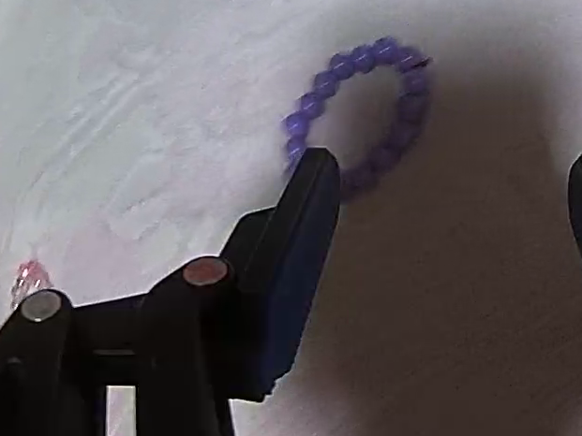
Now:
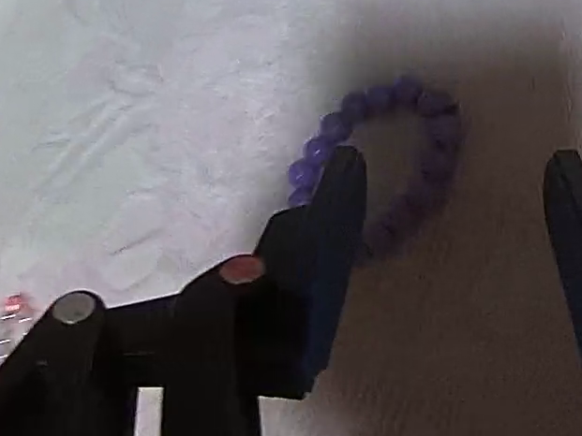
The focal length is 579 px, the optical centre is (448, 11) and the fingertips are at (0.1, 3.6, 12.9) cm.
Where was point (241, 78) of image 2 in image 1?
[241, 49]
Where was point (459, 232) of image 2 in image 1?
[431, 167]
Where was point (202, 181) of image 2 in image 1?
[207, 138]
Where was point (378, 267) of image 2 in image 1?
[363, 202]
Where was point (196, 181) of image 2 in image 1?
[201, 139]
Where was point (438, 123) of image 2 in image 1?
[413, 75]
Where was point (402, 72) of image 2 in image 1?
[382, 34]
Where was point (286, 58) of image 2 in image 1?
[281, 29]
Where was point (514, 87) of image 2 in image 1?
[476, 44]
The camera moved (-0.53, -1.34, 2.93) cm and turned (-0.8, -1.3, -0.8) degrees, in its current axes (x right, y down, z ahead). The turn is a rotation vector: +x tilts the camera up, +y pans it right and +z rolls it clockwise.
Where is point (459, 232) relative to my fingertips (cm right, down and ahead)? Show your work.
Same point in image 1: (431, 167)
Lens distortion: too large to triangulate
Depth by eye ≈ 14.6 cm
Right of the camera ≈ 0.3 cm
Down from the camera ≈ 5.9 cm
Offset = (right, down, depth) − fingertips = (0.3, 5.9, 14.6) − (0.1, 3.6, 12.9) = (0.2, 2.3, 1.7) cm
Between the fingers? no
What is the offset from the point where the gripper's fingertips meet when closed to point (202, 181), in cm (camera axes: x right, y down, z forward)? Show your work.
Same point in image 1: (207, 138)
Lens distortion: too large to triangulate
Depth by eye ≈ 18.5 cm
Right of the camera ≈ -8.7 cm
Down from the camera ≈ 6.0 cm
Offset = (right, down, depth) − fingertips = (-8.7, 6.0, 18.5) − (0.1, 3.6, 12.9) = (-8.8, 2.4, 5.6) cm
Between the fingers? no
